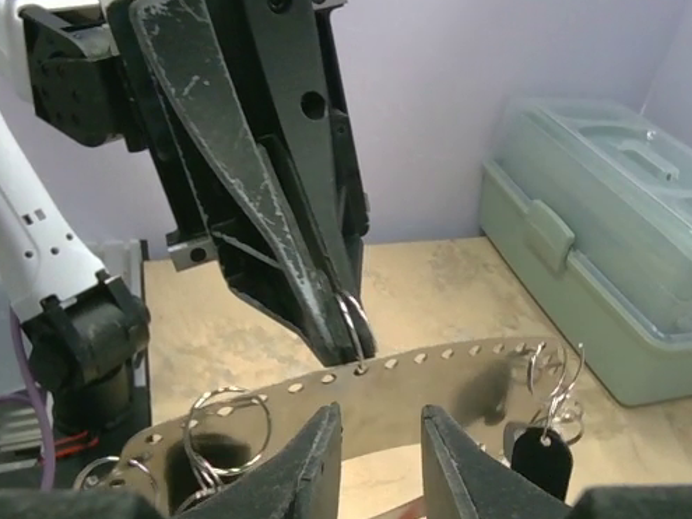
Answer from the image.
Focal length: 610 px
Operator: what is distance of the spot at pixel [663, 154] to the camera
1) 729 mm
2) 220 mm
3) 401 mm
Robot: 1) 729 mm
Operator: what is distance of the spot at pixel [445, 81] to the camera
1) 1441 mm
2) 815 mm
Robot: 2) 815 mm
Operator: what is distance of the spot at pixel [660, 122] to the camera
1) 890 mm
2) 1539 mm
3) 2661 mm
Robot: 1) 890 mm
